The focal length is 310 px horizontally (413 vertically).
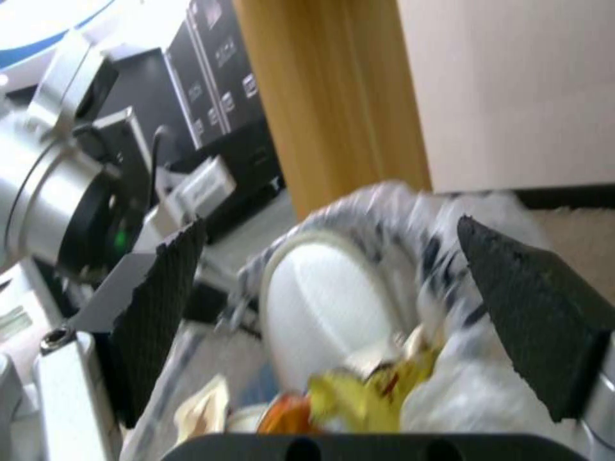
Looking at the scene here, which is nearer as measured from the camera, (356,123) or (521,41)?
(356,123)

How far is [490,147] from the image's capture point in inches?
34.74

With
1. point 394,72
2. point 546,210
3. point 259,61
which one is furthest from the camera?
point 546,210

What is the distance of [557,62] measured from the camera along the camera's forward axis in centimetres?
70.6

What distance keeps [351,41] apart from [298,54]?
0.127 m

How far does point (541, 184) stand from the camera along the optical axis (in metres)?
0.821

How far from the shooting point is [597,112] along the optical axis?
68.6cm

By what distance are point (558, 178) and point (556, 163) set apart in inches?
1.25

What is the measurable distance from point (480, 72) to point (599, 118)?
0.880 feet

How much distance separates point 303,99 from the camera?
52.3 cm

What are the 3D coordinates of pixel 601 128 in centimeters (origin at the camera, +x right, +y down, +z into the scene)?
(65.4, -16.8, 69.2)

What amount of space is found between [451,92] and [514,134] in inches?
7.42

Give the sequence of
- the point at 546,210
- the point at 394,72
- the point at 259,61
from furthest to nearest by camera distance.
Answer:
the point at 546,210 > the point at 394,72 > the point at 259,61

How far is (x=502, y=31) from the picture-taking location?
2.500ft

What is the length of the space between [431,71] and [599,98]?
39.1 cm

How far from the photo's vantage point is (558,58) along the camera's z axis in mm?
702

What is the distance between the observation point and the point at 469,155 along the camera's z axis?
93.4 cm

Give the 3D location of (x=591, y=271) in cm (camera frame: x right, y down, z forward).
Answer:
(61.7, 7.0, 67.4)

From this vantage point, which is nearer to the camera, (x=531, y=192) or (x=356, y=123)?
(x=356, y=123)

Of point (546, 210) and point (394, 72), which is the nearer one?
point (394, 72)

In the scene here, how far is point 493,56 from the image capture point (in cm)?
79.5

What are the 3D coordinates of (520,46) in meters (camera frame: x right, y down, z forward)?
(0.511, -0.329, 0.745)

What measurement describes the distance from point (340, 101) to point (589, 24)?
0.553 metres
